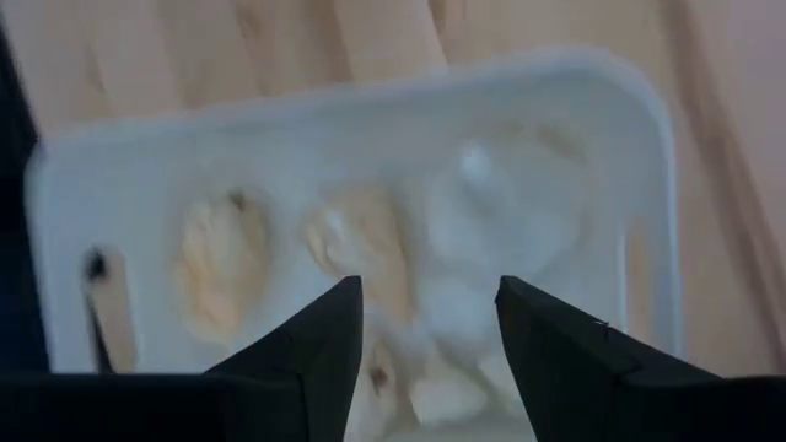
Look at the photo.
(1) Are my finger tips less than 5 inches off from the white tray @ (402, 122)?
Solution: yes
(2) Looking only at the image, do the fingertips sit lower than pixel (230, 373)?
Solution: no
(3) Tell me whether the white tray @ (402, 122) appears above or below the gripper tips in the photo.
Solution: above
